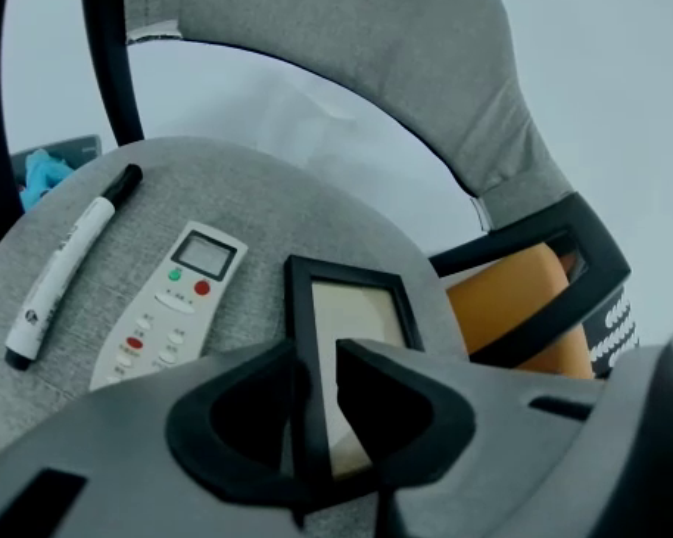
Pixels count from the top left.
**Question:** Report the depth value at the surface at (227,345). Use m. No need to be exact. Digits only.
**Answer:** 0.12

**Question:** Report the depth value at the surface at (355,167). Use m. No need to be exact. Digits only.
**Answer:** 0.63

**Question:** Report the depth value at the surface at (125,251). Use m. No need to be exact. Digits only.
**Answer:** 0.10

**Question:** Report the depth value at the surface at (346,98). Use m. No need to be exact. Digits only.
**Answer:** 0.51

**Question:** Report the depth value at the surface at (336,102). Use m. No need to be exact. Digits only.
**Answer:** 0.51

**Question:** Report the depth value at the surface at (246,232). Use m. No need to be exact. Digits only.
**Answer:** 0.16

